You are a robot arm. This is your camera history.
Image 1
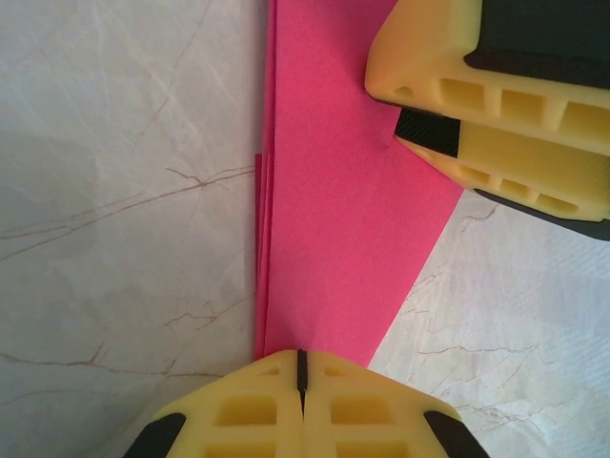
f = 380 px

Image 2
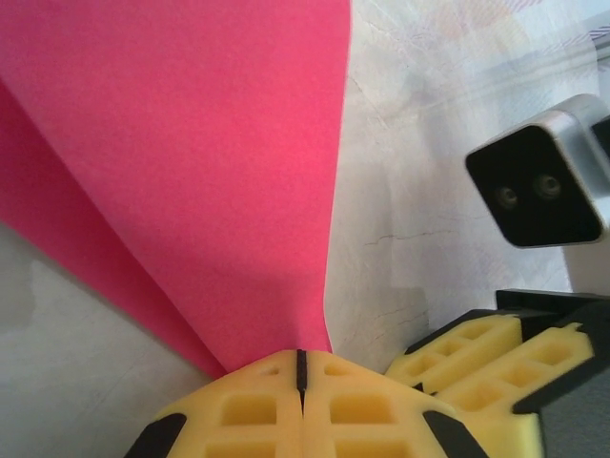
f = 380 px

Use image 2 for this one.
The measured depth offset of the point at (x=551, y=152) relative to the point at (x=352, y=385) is 0.041 m.
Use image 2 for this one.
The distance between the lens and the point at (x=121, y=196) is 0.071 m.
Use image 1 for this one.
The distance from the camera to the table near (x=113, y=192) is 0.068 m.
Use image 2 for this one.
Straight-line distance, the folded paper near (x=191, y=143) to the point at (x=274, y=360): 0.051 m.
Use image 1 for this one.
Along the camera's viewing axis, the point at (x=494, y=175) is 0.103 m out.
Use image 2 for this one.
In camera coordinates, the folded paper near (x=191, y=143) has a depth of 0.080 m.
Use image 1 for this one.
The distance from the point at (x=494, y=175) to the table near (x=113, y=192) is 0.095 m.
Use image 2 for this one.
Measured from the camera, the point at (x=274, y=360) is 0.083 m away.
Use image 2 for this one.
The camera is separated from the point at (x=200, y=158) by 0.081 m.
